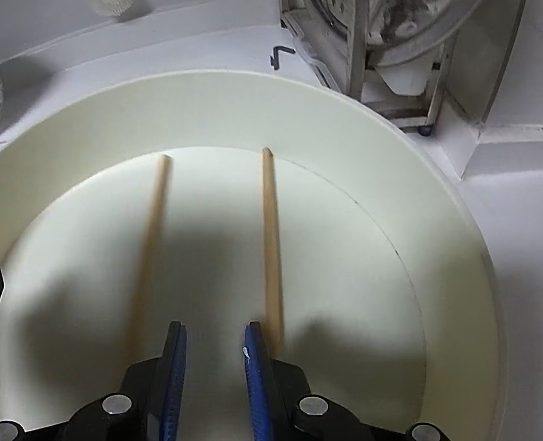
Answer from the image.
depth from camera for pixel (8, 156)
I need it in inches. Leave out the unit.
Answer: 7.3
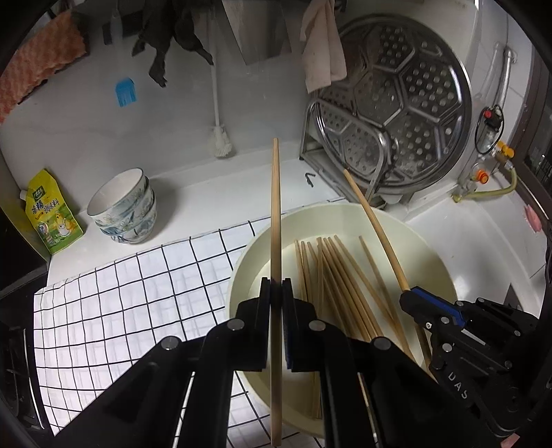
depth from camera for pixel (209, 375)
I need it in inches. Leave out the unit.
Answer: 2.1
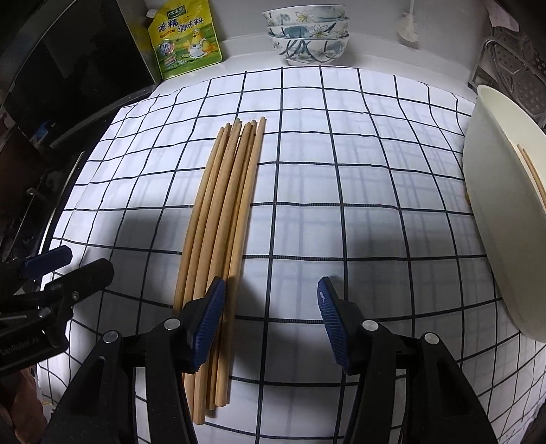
depth from camera for pixel (281, 246)
I need it in inches. Leave out the unit.
Answer: 5.5
